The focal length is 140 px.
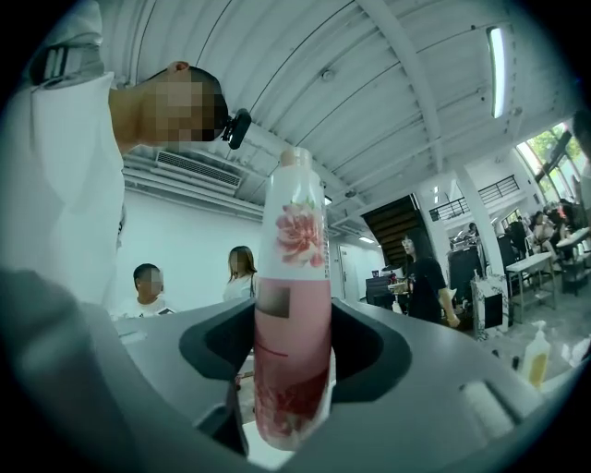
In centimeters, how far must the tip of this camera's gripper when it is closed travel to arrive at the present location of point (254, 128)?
180.0

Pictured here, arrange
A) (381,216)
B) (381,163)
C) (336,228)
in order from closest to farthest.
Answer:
(381,163) < (381,216) < (336,228)

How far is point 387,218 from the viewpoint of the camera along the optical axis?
330.9 cm

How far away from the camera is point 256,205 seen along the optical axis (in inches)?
98.09

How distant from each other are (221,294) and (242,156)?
2212 millimetres

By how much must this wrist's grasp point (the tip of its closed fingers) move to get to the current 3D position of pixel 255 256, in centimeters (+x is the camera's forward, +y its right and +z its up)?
(256.7, -81.1, -41.6)

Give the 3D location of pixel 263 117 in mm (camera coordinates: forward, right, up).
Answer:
(1304, -377, 1314)

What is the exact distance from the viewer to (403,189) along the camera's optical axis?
230.9 centimetres

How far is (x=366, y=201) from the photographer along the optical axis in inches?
117.20

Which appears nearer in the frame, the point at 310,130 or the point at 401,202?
the point at 310,130

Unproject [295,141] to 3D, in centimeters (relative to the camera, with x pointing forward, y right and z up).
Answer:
(165.2, -2.1, 120.3)

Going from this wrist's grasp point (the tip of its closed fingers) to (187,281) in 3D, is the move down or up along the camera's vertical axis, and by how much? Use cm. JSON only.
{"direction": "down", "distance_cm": 71.4}

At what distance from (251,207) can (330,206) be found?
5.683 feet

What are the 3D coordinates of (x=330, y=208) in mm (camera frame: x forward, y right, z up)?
(3124, 770, 562)

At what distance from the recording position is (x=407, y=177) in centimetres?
225.5

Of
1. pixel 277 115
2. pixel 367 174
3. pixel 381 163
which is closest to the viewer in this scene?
pixel 277 115

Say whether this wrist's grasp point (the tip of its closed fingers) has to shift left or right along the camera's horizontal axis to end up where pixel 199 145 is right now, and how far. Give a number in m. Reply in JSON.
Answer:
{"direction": "left", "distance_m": 1.307}

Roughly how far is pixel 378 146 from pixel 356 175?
2.246 ft

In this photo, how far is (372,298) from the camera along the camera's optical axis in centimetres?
257.7

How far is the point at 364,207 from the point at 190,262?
3577 mm

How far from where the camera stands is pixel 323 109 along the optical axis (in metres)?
1.24

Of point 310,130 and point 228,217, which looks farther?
point 228,217

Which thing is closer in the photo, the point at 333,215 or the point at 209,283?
the point at 209,283

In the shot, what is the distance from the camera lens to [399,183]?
2.41m

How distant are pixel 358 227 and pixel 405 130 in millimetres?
3312

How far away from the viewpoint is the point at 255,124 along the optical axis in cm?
136.1

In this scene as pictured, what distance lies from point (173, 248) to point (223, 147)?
5.657 feet
